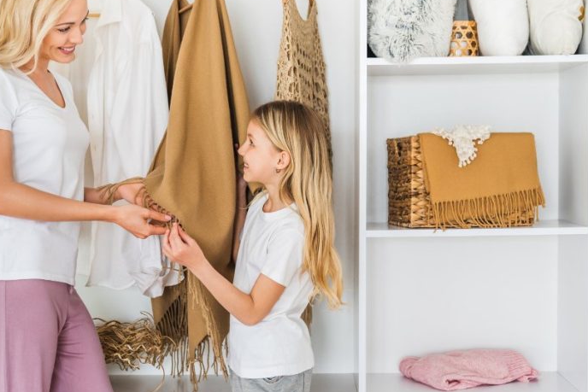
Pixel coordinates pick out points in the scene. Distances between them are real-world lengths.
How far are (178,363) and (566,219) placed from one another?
1.19m

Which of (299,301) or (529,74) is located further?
(529,74)

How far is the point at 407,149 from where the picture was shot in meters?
1.92

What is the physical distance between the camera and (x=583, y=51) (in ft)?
6.17

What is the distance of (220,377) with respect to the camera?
2119 mm

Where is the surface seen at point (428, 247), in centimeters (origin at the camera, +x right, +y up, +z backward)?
(41, -16, -217)

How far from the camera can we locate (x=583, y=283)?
192 cm

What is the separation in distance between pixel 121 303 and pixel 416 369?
0.89m

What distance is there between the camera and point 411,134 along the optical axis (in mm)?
2160

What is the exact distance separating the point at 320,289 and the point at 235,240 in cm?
31

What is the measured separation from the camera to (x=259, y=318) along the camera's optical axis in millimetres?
1587

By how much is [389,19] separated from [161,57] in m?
0.62

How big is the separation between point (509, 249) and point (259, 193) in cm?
84

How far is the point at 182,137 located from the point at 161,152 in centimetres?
10

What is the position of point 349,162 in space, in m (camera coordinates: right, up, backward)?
(0.17, 0.10, -2.16)

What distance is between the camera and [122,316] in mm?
2166

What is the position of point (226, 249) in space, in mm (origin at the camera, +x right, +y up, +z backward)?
(-169, -134, -1803)

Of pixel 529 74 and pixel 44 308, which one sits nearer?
pixel 44 308

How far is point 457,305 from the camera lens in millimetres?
2172

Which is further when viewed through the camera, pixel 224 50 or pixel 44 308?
pixel 224 50

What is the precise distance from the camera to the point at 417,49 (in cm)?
183
